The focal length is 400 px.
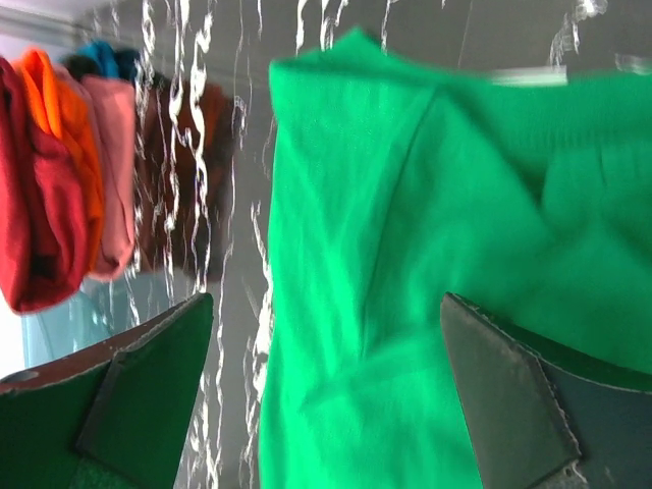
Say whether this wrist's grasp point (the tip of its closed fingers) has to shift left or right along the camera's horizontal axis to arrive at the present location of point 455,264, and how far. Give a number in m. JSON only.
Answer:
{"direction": "right", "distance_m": 0.050}

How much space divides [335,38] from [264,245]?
12.8 cm

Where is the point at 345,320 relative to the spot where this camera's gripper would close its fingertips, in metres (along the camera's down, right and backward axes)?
(0.014, 0.009, -0.039)

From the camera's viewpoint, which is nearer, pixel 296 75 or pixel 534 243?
pixel 534 243

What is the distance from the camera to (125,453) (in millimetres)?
85

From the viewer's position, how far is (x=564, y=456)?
0.233 feet

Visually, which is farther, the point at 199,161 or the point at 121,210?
the point at 121,210

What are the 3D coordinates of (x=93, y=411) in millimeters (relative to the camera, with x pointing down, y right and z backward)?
(30, -44, -73)

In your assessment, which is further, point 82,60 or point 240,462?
point 82,60

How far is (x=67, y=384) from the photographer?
0.067 meters

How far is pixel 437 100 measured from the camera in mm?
154

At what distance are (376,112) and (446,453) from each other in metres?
0.146

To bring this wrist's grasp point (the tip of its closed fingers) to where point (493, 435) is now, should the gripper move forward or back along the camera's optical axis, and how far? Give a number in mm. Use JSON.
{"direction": "back", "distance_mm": 47}

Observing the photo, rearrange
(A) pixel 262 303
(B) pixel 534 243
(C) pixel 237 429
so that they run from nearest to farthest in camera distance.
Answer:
1. (B) pixel 534 243
2. (A) pixel 262 303
3. (C) pixel 237 429

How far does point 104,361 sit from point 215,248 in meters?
0.230

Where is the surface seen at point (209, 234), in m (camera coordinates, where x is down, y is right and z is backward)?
(-0.011, -0.094, -0.312)

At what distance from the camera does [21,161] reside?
13.42 inches

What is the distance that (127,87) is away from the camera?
38.5cm

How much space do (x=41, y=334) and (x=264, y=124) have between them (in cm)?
64.0

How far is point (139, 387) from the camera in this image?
91 millimetres

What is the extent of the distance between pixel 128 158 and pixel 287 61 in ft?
0.870

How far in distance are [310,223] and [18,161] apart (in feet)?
0.975

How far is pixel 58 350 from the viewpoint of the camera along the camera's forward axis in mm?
668

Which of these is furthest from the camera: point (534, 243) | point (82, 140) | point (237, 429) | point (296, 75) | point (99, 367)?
point (82, 140)

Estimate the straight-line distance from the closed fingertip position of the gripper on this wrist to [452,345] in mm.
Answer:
48

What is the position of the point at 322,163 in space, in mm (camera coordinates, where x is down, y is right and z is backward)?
(-42, -4, -198)

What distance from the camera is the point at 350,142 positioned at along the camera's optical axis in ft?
0.614
